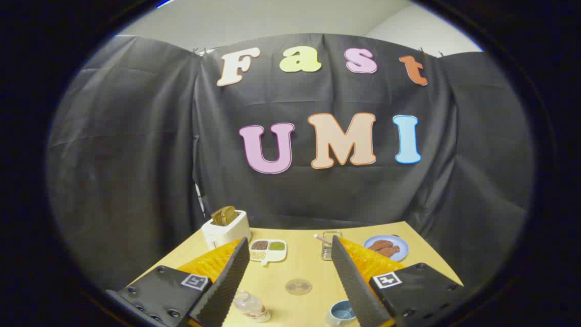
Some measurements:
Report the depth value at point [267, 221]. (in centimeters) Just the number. 92.3
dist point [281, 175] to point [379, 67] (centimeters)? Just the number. 95.1
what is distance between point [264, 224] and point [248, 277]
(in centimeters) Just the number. 50.4
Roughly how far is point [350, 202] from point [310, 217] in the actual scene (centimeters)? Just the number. 23.9
